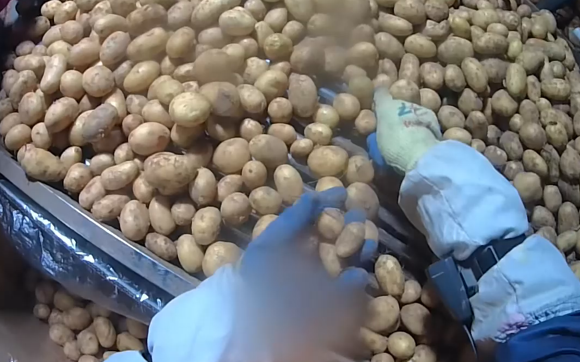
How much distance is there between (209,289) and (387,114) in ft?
0.986

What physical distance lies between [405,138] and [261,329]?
10.74 inches

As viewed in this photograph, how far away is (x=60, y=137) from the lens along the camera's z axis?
0.412 meters

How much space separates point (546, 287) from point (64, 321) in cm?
78.4

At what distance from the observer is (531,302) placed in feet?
0.719

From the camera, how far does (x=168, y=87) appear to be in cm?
41.0

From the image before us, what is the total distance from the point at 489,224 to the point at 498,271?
0.050 meters

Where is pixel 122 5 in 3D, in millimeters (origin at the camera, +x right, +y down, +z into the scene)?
(-254, -289, 429)

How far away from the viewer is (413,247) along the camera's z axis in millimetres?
485

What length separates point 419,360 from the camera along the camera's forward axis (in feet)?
1.324

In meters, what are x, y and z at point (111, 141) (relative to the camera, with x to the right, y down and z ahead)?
(-0.245, -0.062, 0.418)

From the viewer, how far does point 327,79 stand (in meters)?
0.506

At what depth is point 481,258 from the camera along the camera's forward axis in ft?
0.947

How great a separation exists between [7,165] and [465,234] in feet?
1.958

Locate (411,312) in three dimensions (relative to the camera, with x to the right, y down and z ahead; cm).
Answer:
(17.5, 17.8, 42.1)

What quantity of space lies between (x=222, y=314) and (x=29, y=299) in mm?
582

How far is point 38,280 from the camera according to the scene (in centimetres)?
56.2

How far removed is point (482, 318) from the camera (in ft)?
0.904
